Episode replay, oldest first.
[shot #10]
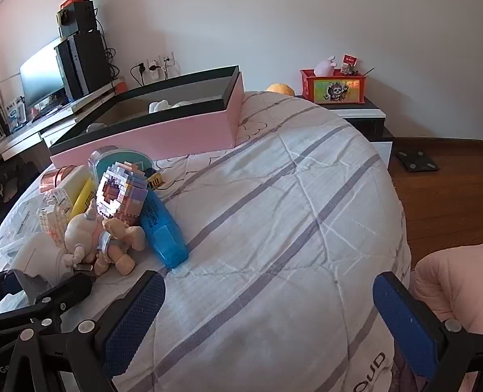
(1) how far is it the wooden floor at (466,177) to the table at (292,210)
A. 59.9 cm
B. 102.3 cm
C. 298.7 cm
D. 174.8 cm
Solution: D
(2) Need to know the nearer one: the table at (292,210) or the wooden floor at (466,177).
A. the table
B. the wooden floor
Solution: A
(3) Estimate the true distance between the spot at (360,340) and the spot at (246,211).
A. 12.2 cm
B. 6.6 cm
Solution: A
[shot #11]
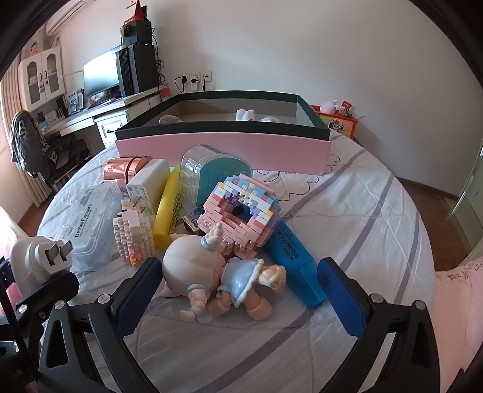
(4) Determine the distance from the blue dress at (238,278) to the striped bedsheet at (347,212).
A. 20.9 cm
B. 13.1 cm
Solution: B
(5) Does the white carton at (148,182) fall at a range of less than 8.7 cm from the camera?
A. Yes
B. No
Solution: B
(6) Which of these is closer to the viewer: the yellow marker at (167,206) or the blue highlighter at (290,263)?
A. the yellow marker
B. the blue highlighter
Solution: B
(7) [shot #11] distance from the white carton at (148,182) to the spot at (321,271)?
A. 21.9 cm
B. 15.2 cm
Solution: B
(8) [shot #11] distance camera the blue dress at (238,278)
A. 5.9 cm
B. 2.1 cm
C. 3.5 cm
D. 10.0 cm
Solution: D
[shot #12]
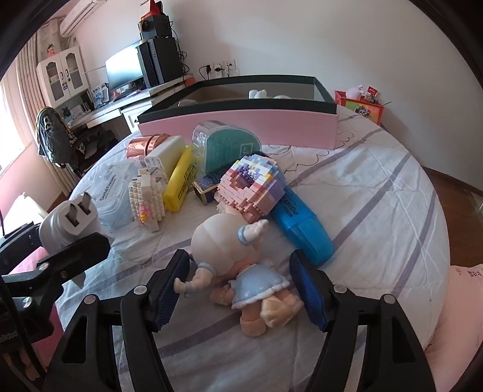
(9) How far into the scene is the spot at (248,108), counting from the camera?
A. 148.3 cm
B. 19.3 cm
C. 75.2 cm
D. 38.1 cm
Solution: B
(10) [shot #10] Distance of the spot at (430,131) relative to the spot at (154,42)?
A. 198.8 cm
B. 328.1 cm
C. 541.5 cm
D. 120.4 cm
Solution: A
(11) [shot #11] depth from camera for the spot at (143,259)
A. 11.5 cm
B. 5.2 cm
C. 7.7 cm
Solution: A
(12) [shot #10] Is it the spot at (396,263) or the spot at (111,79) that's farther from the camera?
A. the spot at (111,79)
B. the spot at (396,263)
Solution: A
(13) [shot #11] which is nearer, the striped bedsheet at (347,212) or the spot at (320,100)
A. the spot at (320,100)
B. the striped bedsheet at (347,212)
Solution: B
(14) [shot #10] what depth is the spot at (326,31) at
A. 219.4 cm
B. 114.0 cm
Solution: B
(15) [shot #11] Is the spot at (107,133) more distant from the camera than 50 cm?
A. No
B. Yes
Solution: B
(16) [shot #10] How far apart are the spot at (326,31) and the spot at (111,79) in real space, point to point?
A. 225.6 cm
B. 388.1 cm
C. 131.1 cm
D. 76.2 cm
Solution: C
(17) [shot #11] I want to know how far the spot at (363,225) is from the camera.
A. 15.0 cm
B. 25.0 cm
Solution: A
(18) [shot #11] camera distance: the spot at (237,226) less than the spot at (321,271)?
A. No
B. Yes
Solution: A
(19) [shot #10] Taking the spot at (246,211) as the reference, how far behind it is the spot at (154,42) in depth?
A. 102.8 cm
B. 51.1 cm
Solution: A
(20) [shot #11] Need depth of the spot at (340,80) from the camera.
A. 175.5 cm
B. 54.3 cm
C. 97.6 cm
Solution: C
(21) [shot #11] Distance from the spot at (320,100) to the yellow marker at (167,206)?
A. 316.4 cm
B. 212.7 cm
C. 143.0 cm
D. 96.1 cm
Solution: C
